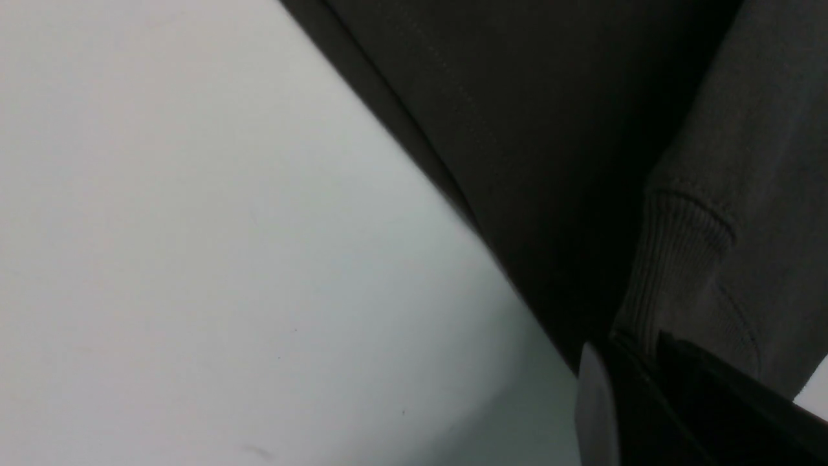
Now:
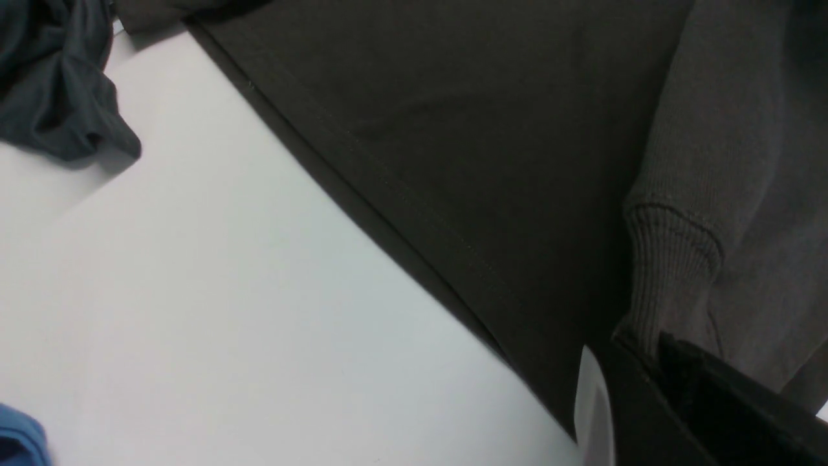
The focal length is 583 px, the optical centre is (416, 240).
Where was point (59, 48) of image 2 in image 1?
out of view
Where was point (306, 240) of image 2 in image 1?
[216, 31]
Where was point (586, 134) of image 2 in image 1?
out of view
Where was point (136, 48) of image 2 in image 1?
out of view
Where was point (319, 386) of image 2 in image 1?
[226, 239]
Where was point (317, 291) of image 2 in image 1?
[229, 109]
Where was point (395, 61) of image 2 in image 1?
out of view
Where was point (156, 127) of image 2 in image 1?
out of view
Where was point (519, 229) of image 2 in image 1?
[519, 57]
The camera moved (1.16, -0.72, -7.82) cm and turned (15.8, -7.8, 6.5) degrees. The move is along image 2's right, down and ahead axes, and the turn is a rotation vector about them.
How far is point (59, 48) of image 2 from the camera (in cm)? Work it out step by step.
Same point in image 1: out of view, so can't triangulate
Estimated depth ≈ 35.5 cm
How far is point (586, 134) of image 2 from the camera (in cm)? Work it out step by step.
Same point in image 1: out of view, so can't triangulate
Estimated depth ≈ 31.9 cm
